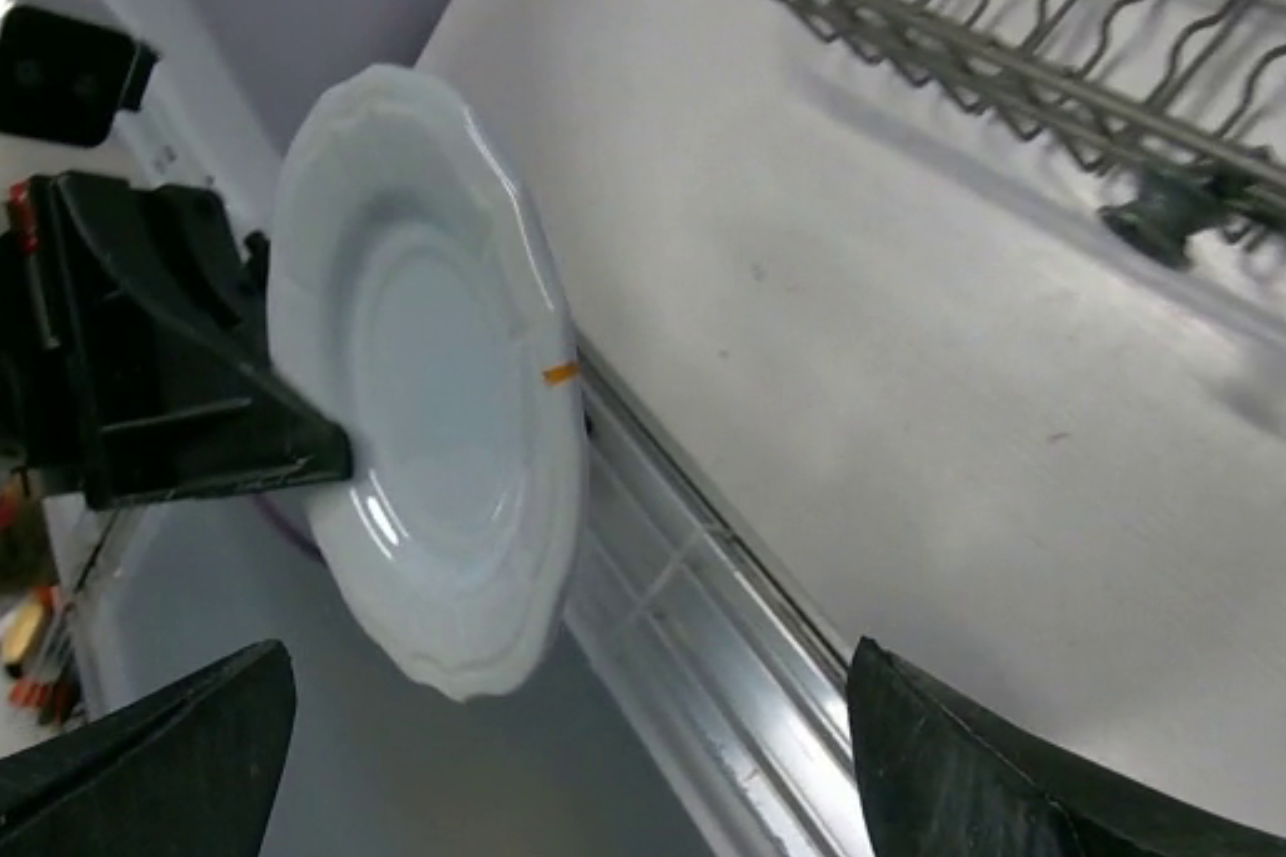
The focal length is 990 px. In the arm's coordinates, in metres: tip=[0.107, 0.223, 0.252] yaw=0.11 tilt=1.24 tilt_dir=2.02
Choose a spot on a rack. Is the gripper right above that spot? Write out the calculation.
Rack: pixel (1179, 68)
Going straight down, the gripper lands at: (1105, 721)
Gap right in the image ≈ 0.047 m
Gap up in the image ≈ 0.220 m
Image right, in the arm's axes = (cos(yaw), sin(yaw)) = (cos(0.11), sin(0.11)) = (0.994, 0.110)
Image up, in the arm's axes = (-sin(yaw), cos(yaw)) = (-0.110, 0.994)
Move = gap right × image right + gap up × image up = 0.047 × (0.994, 0.110) + 0.220 × (-0.110, 0.994) = (0.023, 0.224) m
Target = tip + move = (0.107, 0.223) + (0.023, 0.224) = (0.130, 0.447) m
Distance to move = √(0.023² + 0.224²) = 0.225 m
Lined up (within 0.02 m)? 0.225 ≥ 0.02, so no
